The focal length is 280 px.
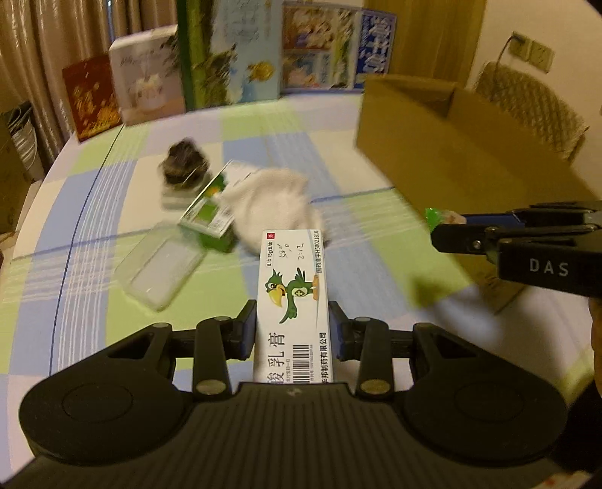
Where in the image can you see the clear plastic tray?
(160, 265)

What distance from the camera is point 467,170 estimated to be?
236mm

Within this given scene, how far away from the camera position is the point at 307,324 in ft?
0.438

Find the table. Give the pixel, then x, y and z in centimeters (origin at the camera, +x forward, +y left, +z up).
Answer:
[94,196], at (33.4, 29.2, 6.2)

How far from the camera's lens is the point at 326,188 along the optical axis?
0.363 m

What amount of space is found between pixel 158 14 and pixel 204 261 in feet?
4.365

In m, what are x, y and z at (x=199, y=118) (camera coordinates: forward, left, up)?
(0.490, 0.184, 0.234)

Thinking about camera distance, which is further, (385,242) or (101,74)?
(101,74)

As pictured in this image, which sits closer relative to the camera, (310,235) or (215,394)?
(215,394)

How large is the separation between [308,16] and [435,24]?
461mm

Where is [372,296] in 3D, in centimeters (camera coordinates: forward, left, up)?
(25.8, -7.5, -5.5)

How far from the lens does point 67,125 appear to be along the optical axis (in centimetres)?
102.8

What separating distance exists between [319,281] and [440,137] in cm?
22.2

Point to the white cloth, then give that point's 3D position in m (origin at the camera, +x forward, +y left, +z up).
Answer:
(271, 205), at (0.263, 0.021, 0.031)

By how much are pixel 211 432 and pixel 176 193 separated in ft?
0.993

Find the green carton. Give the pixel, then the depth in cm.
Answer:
(211, 222), 27.4 cm

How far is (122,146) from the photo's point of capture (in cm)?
42.1

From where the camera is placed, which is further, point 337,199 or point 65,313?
point 337,199

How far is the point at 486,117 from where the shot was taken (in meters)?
0.362

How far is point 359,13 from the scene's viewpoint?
1.501ft

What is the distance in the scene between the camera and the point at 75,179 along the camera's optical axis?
1.175 ft
